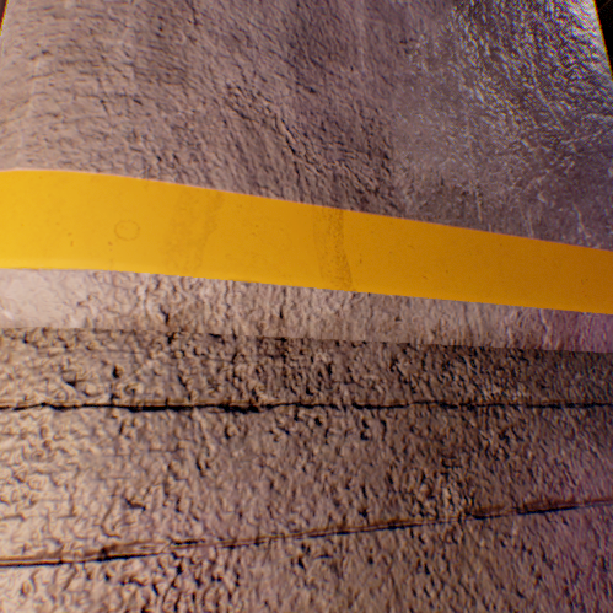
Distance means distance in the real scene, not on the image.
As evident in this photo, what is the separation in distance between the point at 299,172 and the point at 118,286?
29.4 inches

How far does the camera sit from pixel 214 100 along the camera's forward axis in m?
1.39

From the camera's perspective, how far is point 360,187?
4.99 ft

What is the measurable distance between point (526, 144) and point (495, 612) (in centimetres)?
194

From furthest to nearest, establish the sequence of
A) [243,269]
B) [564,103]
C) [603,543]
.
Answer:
[564,103]
[603,543]
[243,269]

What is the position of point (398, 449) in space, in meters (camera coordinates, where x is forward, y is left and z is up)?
(1.39, -0.32, -0.50)

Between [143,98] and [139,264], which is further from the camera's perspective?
[143,98]

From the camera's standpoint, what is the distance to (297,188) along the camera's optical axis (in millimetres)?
1426

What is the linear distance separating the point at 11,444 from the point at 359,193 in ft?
4.51

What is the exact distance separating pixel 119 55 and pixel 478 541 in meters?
2.10

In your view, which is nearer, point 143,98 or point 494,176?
point 143,98

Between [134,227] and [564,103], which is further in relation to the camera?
[564,103]

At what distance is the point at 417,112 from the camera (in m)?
1.72

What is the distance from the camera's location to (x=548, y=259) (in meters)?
1.78

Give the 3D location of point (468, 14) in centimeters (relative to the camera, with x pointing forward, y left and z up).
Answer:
(200, -82, 148)

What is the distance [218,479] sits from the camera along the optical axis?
1.17 m

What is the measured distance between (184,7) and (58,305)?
1.19 meters

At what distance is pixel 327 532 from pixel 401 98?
5.60ft

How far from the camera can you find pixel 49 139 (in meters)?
1.21

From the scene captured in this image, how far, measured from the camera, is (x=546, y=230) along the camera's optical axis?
5.96ft

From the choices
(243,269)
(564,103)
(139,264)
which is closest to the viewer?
(139,264)

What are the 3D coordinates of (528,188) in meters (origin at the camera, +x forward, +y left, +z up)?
(1.84, -1.02, 0.55)

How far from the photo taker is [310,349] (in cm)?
136
